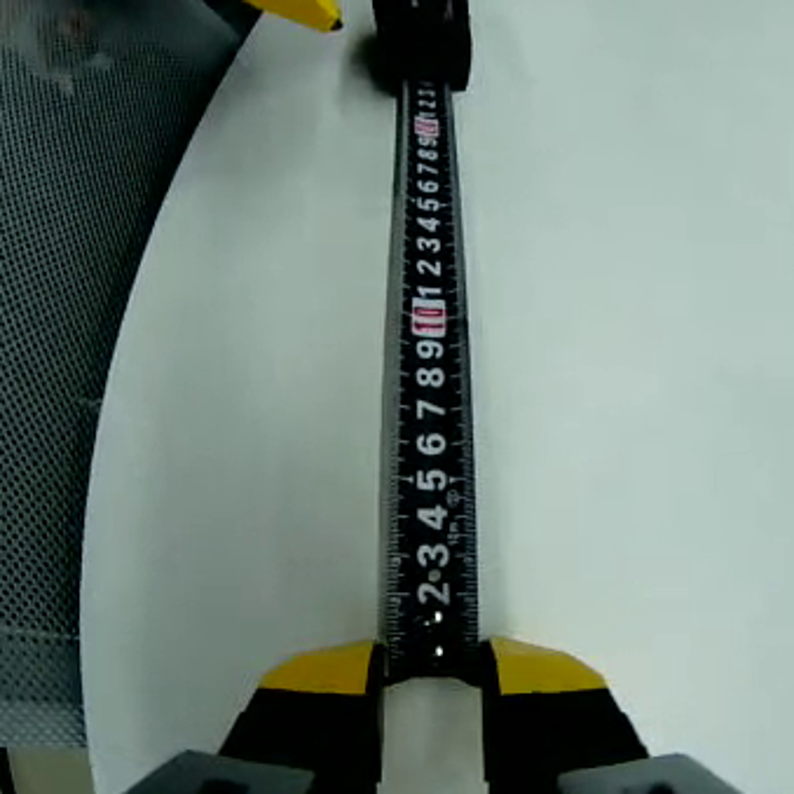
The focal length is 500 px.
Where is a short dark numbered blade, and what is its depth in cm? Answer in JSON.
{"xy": [432, 626], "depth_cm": 11.2}
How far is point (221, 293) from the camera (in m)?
0.178
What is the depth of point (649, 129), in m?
0.192
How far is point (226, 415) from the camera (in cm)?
15.9
